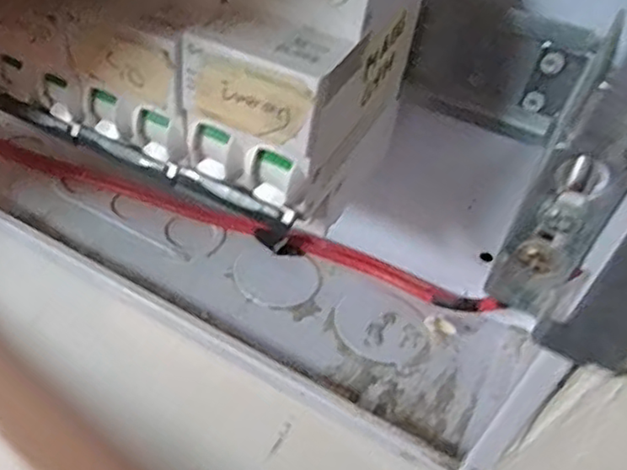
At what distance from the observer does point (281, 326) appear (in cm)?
23.4

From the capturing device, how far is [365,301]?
0.25 metres

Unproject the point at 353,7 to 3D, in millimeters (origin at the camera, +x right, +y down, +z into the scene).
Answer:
(8, -50, 145)

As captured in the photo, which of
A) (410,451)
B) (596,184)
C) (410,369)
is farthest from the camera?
(410,369)

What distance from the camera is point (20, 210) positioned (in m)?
0.25

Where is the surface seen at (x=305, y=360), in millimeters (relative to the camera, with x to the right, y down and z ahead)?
(-4, 44, 224)

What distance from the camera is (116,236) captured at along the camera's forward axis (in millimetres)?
250

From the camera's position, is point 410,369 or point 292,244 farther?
point 292,244

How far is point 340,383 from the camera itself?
22.0cm

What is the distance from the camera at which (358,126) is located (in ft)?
0.59

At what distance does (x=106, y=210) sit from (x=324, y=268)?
0.307 feet

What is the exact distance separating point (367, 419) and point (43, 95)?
0.14 m

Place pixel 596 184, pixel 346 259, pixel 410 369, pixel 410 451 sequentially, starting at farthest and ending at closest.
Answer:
pixel 346 259 > pixel 410 369 > pixel 410 451 > pixel 596 184

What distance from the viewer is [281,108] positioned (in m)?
0.15

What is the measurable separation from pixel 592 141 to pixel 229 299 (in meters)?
0.14

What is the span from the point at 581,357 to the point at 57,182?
0.694 feet

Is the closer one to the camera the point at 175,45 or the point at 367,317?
the point at 175,45

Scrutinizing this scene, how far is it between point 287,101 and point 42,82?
8.5 cm

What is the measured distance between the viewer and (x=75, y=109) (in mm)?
181

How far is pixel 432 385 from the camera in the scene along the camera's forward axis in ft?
0.74

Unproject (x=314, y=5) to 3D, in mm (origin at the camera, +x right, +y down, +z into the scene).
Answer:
(-1, -52, 148)

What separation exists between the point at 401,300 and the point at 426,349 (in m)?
0.02

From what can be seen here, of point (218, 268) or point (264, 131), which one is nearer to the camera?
point (264, 131)
